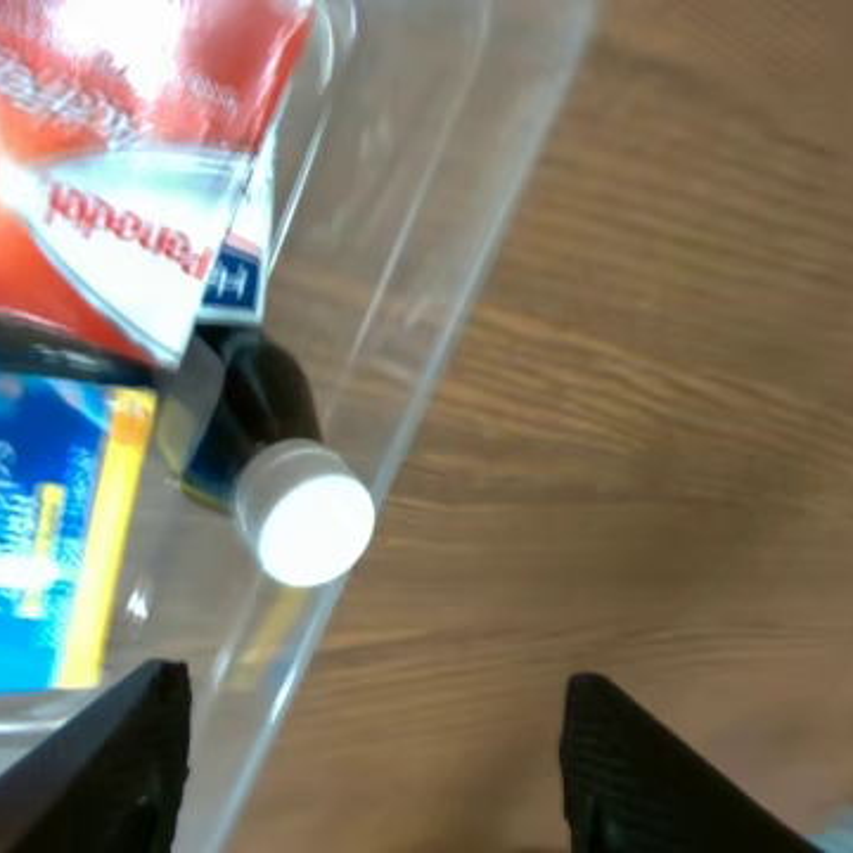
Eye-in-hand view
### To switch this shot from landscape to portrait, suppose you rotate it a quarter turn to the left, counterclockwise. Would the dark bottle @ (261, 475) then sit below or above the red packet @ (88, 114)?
Above.

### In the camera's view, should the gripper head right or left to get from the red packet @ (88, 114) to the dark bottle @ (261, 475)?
Right.

